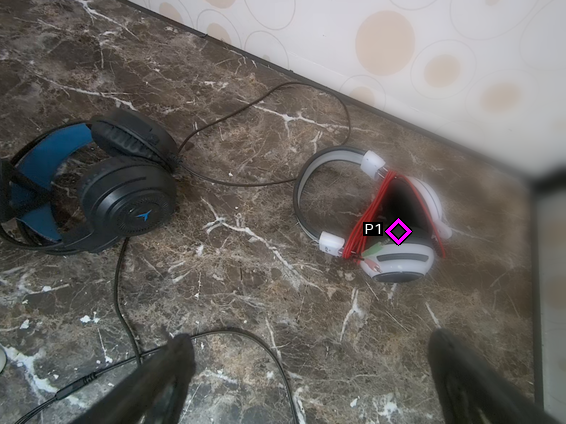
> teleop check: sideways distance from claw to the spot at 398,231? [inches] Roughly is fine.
4 inches to the right.
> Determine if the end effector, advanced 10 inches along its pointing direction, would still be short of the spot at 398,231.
No.
